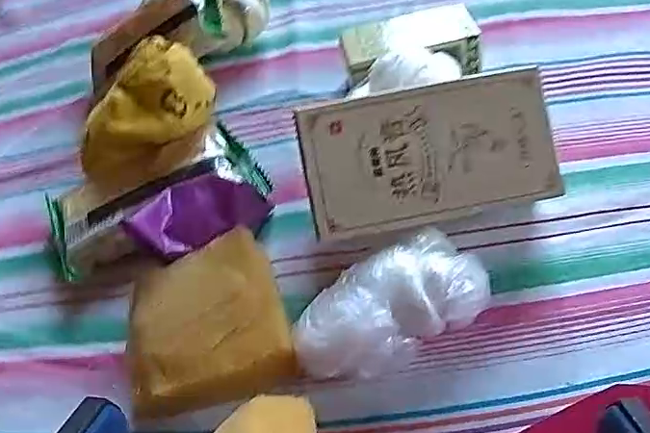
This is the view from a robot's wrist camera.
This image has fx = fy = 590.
Which vertical edge of the picture, left or right, is furthest from the purple wrapper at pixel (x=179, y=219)?
(1) left (2) right
Answer: 2
Imagine arms parked at each side of the frame. Which arm, left or right, would need to stretch more to reach the purple wrapper?
(1) left (2) right
Answer: 2
